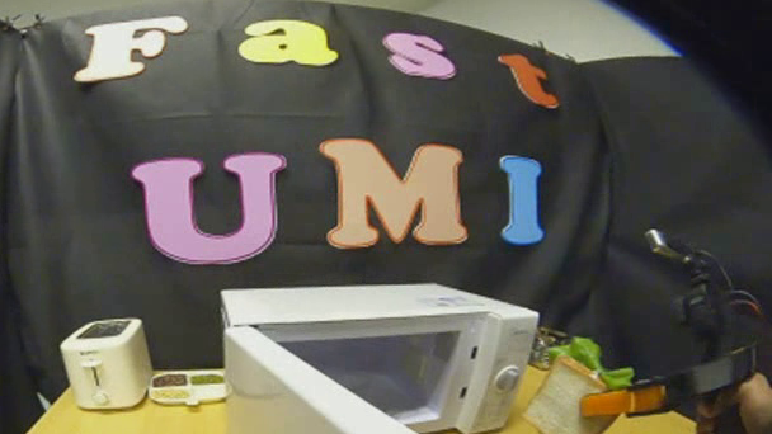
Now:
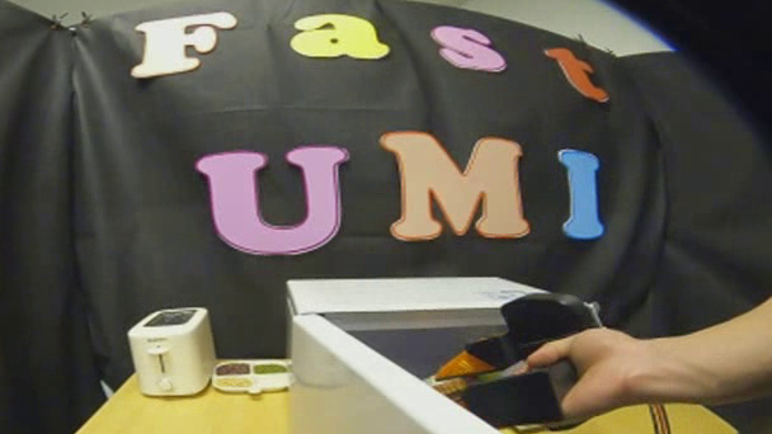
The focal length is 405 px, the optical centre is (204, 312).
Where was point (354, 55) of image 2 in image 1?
[302, 61]
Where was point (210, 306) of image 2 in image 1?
[143, 317]
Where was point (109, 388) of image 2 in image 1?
[46, 401]
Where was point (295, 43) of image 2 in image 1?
[243, 49]
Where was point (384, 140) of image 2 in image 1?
[323, 147]
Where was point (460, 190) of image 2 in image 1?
[398, 198]
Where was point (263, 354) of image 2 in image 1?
[199, 365]
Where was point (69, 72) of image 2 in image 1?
[12, 76]
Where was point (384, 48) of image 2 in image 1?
[332, 55]
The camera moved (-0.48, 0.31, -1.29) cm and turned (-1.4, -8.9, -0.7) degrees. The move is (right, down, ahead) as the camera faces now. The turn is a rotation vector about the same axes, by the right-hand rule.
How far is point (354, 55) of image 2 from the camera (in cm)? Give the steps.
In image 1: (302, 61)
Lens distortion: too large to triangulate
Depth by eye ≈ 71.1 cm
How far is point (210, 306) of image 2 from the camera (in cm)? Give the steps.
In image 1: (143, 317)
Lens distortion: small
Corrected for the turn = (143, 317) rotated by (1.4, 8.9, 0.7) degrees = (206, 307)
Shift in x = 206 - 210 = -4 px, too small to triangulate
Depth by eye ≈ 89.1 cm
